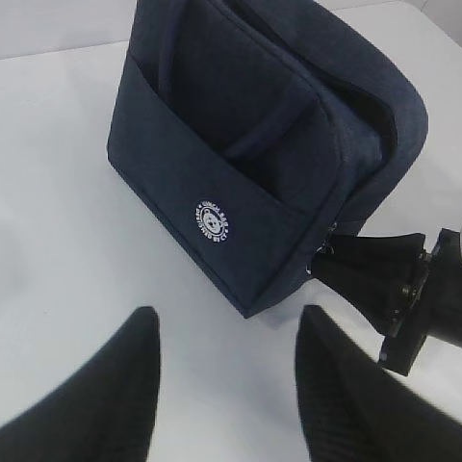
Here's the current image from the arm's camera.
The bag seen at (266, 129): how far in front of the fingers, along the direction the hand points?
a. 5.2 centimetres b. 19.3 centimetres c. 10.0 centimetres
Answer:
b. 19.3 centimetres
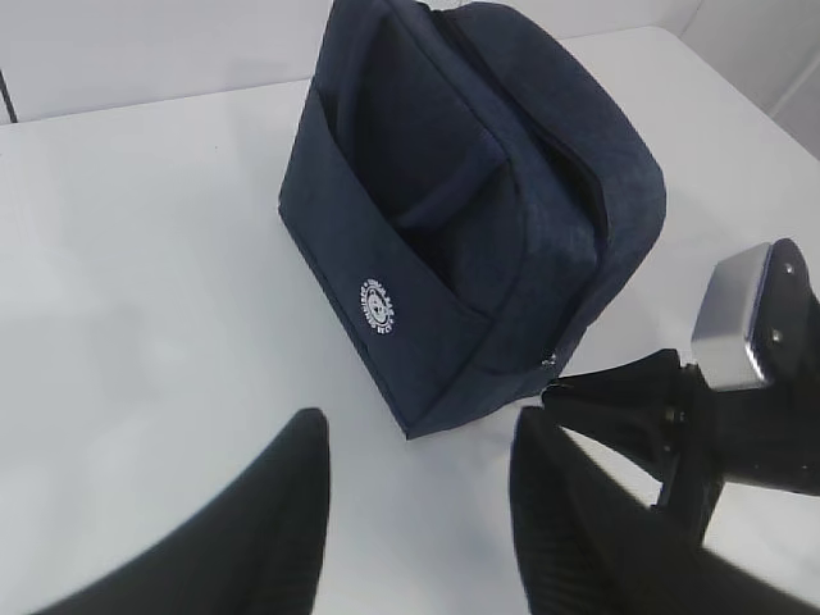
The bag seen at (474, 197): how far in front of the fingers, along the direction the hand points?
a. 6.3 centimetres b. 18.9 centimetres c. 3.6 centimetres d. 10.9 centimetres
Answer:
b. 18.9 centimetres
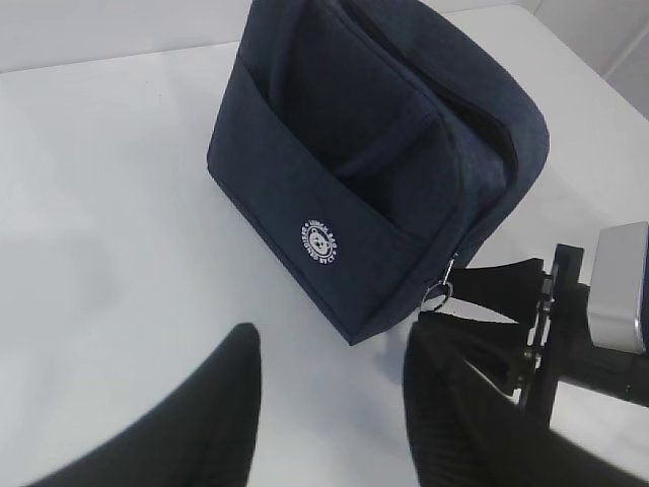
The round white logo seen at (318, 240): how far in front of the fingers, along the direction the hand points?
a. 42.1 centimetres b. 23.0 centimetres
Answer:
b. 23.0 centimetres
